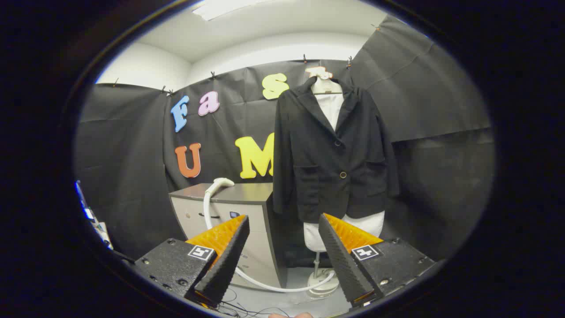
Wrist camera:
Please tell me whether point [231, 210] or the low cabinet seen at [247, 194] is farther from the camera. The low cabinet seen at [247, 194]
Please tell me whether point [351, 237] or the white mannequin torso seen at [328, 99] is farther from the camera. The white mannequin torso seen at [328, 99]
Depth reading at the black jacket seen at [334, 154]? Approximately 46.4 centimetres
